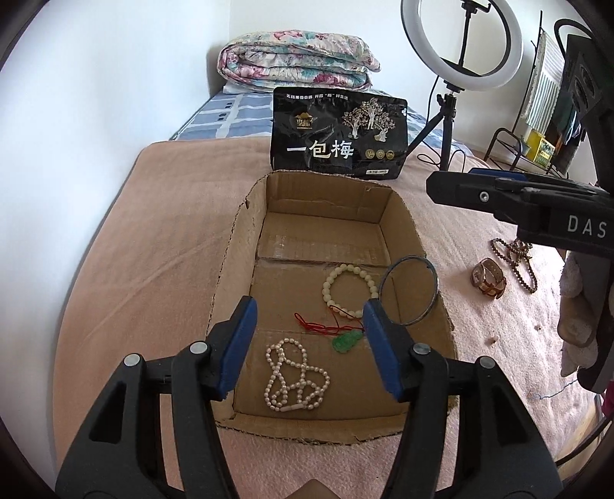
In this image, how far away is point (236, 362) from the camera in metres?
0.077

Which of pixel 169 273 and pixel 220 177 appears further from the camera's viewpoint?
pixel 220 177

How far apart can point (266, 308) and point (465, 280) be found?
0.834 ft

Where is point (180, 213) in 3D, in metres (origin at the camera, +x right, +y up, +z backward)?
(-0.179, 0.041, -0.296)

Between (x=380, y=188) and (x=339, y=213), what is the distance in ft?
0.204

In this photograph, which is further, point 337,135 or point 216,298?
point 337,135

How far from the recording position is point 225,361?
6.9 cm

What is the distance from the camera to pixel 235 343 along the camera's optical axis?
8.1 centimetres

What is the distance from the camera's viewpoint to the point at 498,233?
343 millimetres

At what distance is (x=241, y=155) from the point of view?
41.7 centimetres

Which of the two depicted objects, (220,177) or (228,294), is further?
(220,177)

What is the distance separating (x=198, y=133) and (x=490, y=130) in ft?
7.884

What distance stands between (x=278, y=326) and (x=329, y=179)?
17.7 centimetres

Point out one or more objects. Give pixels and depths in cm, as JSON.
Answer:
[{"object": "brown-strapped wristwatch", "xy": [488, 282], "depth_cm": 23.9}, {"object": "open cardboard box", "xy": [238, 246], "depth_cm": 20.6}]

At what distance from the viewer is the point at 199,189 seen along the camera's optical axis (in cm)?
33.8

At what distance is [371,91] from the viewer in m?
1.204

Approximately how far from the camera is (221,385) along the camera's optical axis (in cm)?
6.1

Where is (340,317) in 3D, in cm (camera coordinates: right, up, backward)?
(3.1, -7.1, -21.5)
